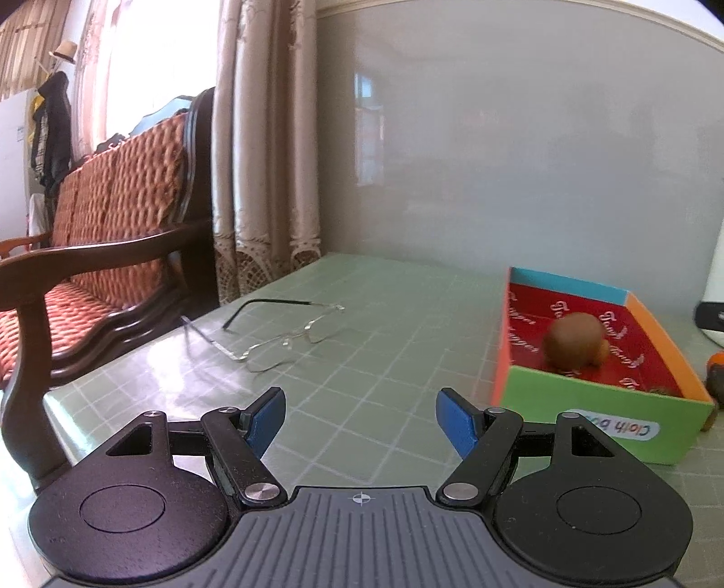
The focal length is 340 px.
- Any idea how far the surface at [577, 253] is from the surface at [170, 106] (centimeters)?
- about 101 cm
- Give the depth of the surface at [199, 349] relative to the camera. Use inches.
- about 12 in
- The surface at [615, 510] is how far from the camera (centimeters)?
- about 4 cm
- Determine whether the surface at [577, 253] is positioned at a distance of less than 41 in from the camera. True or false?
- true
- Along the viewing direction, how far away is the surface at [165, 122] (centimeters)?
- about 64 cm
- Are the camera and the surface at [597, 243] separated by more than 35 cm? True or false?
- true
